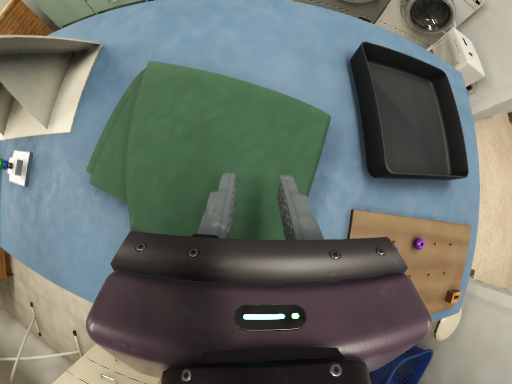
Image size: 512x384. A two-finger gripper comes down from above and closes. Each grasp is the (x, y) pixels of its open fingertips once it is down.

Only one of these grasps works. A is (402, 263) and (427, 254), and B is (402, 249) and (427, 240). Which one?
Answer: B

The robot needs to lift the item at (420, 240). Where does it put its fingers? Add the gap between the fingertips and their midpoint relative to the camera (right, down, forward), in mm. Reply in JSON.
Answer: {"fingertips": [[412, 255], [418, 231]], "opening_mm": 39, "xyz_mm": [252, 81, 263]}

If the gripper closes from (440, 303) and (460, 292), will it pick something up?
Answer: Yes

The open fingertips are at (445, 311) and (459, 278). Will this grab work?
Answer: Yes

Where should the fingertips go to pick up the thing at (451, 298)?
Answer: [[448, 305], [454, 284]]

